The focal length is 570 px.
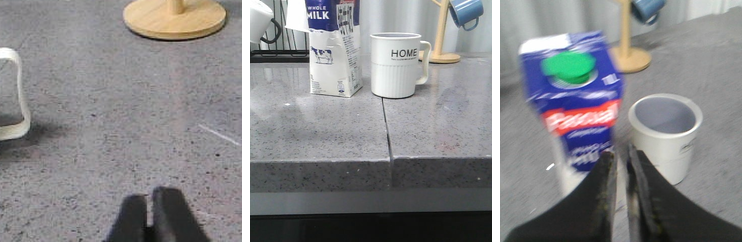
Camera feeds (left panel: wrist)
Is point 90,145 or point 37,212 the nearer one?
point 37,212

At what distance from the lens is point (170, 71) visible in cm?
57.8

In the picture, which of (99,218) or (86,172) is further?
(86,172)

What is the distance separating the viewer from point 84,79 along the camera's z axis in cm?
57.7

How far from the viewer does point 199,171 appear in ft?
1.408

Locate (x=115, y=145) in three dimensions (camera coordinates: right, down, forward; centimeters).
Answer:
(-0.5, 2.0, 46.9)

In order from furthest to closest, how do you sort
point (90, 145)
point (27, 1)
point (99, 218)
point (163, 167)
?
1. point (27, 1)
2. point (90, 145)
3. point (163, 167)
4. point (99, 218)

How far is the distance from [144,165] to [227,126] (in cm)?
8.6

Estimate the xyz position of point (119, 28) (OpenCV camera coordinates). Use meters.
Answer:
(-0.002, -0.113, 0.691)

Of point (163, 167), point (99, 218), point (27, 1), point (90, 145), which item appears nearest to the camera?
point (99, 218)

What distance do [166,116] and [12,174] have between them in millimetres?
143

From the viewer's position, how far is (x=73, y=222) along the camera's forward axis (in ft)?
1.287

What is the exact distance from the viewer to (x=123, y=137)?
1.568 ft

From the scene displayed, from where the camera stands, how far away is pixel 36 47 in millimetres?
655

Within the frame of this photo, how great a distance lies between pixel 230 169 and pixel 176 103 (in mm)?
111

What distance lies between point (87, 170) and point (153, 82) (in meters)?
0.153

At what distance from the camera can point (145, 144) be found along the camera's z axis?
0.467 meters

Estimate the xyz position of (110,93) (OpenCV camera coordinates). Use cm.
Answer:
(-1.0, -2.7, 54.9)

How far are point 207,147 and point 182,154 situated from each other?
2.3 centimetres

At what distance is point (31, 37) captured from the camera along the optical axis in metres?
0.684

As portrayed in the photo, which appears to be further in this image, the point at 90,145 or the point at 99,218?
the point at 90,145

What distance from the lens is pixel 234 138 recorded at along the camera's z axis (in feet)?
1.527

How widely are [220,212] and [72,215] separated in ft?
0.331
